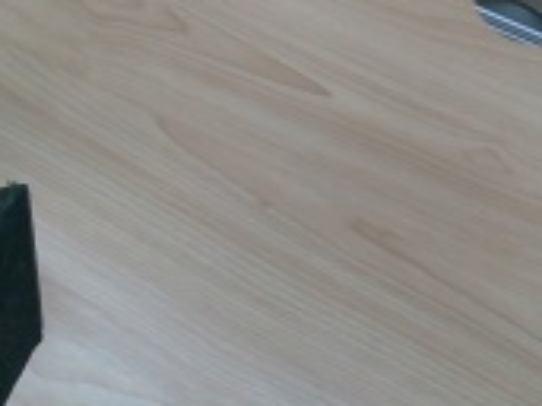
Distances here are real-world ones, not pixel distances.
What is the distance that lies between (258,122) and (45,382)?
0.132 metres

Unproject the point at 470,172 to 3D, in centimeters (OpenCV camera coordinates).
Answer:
(8.4, -1.3, 29.0)

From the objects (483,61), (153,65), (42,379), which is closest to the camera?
(42,379)

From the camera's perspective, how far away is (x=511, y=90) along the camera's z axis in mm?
316

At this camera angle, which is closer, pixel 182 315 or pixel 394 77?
pixel 182 315

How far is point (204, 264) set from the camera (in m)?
0.256

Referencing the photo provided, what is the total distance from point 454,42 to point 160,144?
150mm

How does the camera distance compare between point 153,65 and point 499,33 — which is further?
point 499,33

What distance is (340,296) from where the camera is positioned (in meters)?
0.255

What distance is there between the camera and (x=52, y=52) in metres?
0.299

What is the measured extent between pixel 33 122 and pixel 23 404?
11.4 centimetres

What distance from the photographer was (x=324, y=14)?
1.076ft

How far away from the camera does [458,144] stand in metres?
0.297

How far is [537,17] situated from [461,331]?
186 millimetres

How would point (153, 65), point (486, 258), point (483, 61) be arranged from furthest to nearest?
point (483, 61) → point (153, 65) → point (486, 258)

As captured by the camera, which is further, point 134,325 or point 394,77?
point 394,77

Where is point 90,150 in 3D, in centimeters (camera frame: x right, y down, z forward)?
(-7.3, -2.1, 27.6)

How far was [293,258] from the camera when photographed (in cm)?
26.0

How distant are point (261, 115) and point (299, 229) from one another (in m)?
0.056

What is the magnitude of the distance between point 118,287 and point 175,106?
0.084m

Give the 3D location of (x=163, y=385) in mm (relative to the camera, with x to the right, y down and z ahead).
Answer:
(-36, 61, 234)

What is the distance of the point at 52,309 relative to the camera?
0.242m

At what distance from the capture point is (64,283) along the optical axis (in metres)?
0.247
